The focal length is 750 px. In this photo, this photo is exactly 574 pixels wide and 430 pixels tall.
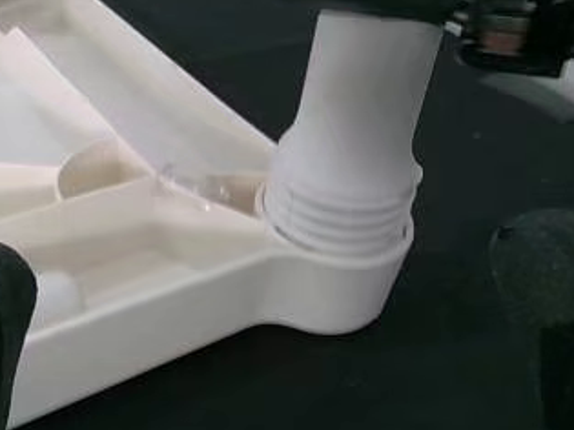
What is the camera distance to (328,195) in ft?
0.78

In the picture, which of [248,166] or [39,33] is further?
[39,33]

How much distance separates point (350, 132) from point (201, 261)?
74mm

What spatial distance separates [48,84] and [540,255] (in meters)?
0.29

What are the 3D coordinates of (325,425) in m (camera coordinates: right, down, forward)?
(0.011, 0.065, 0.235)

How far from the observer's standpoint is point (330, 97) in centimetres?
22.3

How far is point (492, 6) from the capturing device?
173 mm

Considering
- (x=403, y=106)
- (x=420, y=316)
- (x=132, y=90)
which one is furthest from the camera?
(x=132, y=90)

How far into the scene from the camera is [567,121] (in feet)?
1.43

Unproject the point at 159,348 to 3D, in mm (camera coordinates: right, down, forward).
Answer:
(-40, 42, 229)

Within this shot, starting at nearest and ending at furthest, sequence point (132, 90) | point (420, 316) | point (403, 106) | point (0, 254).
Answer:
point (0, 254), point (403, 106), point (420, 316), point (132, 90)

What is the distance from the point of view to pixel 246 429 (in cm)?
22.8

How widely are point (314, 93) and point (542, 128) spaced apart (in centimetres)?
23.9

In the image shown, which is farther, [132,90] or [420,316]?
[132,90]

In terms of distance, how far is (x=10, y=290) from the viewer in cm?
8.8

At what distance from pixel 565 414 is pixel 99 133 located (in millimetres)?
244

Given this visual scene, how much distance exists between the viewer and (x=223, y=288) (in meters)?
0.23

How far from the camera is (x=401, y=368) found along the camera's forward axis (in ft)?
0.85

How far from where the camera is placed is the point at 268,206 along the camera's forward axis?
249mm

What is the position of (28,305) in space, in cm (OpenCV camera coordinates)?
(-3.4, 1.2, 9.4)

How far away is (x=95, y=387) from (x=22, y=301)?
0.14 m

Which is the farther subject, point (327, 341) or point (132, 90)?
point (132, 90)

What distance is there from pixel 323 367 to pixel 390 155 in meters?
0.07
